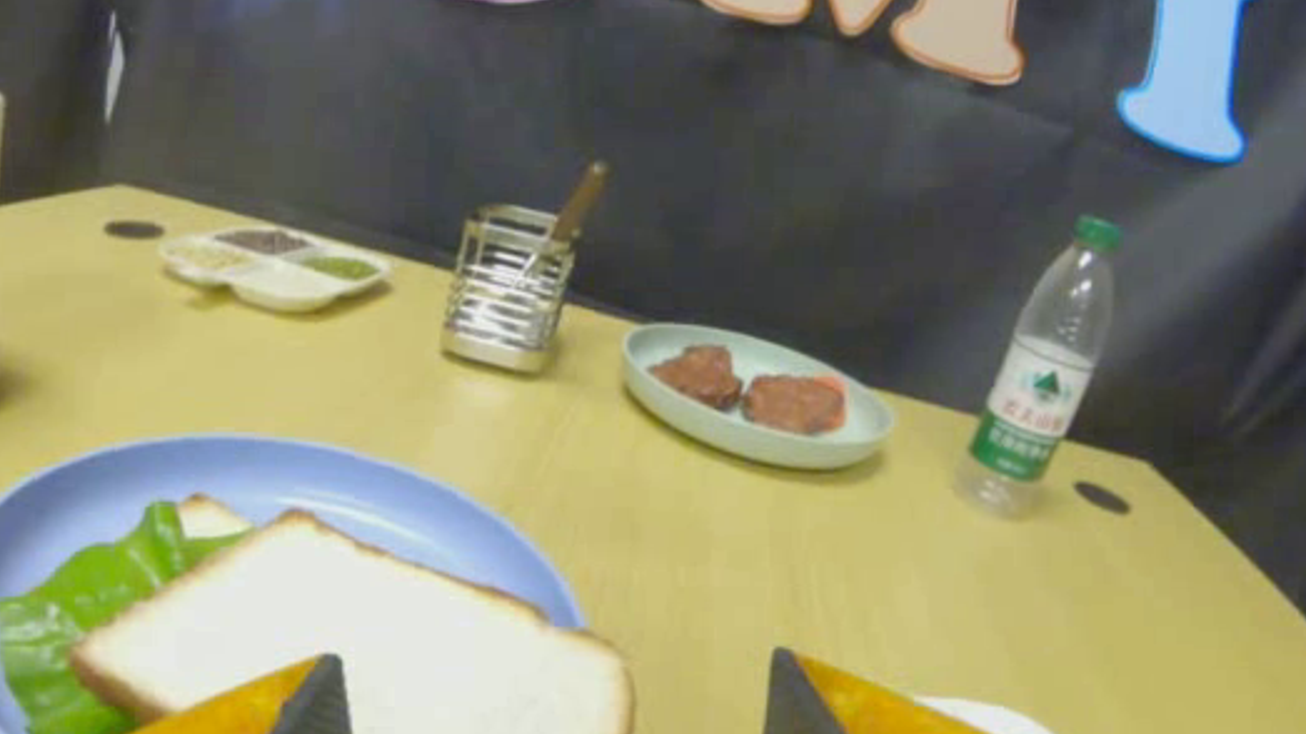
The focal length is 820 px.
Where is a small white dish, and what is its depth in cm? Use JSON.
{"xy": [837, 448], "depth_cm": 53.2}
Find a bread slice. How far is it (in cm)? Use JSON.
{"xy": [483, 692], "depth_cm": 20.5}
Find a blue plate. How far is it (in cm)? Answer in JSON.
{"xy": [71, 505], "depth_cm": 28.1}
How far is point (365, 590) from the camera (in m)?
0.231
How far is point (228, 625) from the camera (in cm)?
20.6
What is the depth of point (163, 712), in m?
0.172
